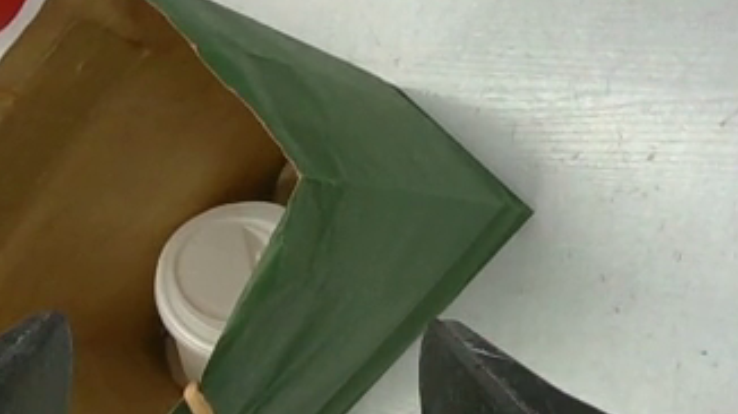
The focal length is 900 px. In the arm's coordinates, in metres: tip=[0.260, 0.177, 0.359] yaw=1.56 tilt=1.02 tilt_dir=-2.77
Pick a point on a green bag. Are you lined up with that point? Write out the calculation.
Green bag: at (376, 191)
Going straight down, the gripper lands at: (604, 284)
Gap right in the image ≈ -0.039 m
Gap up in the image ≈ 0.035 m
Image right, in the arm's axes = (cos(yaw), sin(yaw)) = (cos(1.56), sin(1.56)) = (0.011, 1.000)
Image up, in the arm's axes = (-sin(yaw), cos(yaw)) = (-1.000, 0.011)
Move = gap right × image right + gap up × image up = -0.039 × (0.011, 1.000) + 0.035 × (-1.000, 0.011) = (-0.035, -0.039) m
New position = tip + move = (0.260, 0.177) + (-0.035, -0.039) = (0.225, 0.138) m
Length of the move = √((-0.035)² + (-0.039)²) = 0.052 m
Lined up (within 0.02 m)? 0.052 ≥ 0.02, so no
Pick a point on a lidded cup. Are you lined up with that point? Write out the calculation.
Lidded cup: at (213, 274)
Going straight down, the gripper lands at: (604, 284)
Gap right in the image ≈ -0.162 m
Gap up in the image ≈ 0.004 m
Image right, in the arm's axes = (cos(yaw), sin(yaw)) = (cos(1.56), sin(1.56)) = (0.011, 1.000)
Image up, in the arm's axes = (-sin(yaw), cos(yaw)) = (-1.000, 0.011)
Move = gap right × image right + gap up × image up = -0.162 × (0.011, 1.000) + 0.004 × (-1.000, 0.011) = (-0.006, -0.162) m
New position = tip + move = (0.260, 0.177) + (-0.006, -0.162) = (0.254, 0.015) m
Length of the move = √((-0.006)² + (-0.162)²) = 0.162 m
Lined up (within 0.02 m)? 0.162 ≥ 0.02, so no
